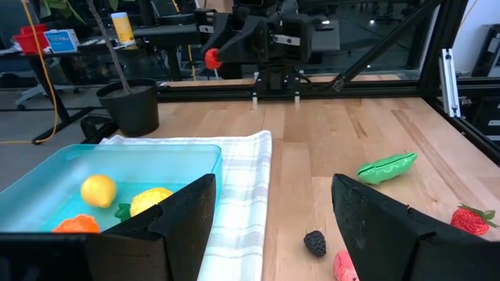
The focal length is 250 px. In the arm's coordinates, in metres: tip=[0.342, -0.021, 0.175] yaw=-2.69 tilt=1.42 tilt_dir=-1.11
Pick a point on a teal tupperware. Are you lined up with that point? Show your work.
Teal tupperware: pixel (41, 201)
Where the gripper would land if lowered straight down: below the image
Offset right in the image ≈ -0.319 m
Offset up in the image ≈ 0.184 m
Image right, in the arm's axes = (cos(yaw), sin(yaw)) = (cos(-2.69), sin(-2.69)) = (-0.900, -0.436)
Image up, in the arm's axes = (-sin(yaw), cos(yaw)) = (0.436, -0.900)
Move = offset right · image right + offset up · image up = -0.319 · (-0.900, -0.436) + 0.184 · (0.436, -0.900) = (0.367, -0.027) m
New position = tip + move = (0.342, -0.021) + (0.367, -0.027) = (0.709, -0.048) m
Length of the move = √(0.367² + (-0.027)²) = 0.368 m
Lined up (within 0.02 m)? 0.368 ≥ 0.02, so no
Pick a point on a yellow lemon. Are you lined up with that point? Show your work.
Yellow lemon: pixel (148, 198)
Where the gripper would land if lowered straight down: below the image
Offset right in the image ≈ -0.143 m
Offset up in the image ≈ 0.147 m
Image right, in the arm's axes = (cos(yaw), sin(yaw)) = (cos(-2.69), sin(-2.69)) = (-0.900, -0.436)
Image up, in the arm's axes = (-sin(yaw), cos(yaw)) = (0.436, -0.900)
Move = offset right · image right + offset up · image up = -0.143 · (-0.900, -0.436) + 0.147 · (0.436, -0.900) = (0.193, -0.070) m
New position = tip + move = (0.342, -0.021) + (0.193, -0.070) = (0.535, -0.091) m
Length of the move = √(0.193² + (-0.070)²) = 0.205 m
Lined up (within 0.02 m)? 0.205 ≥ 0.02, so no
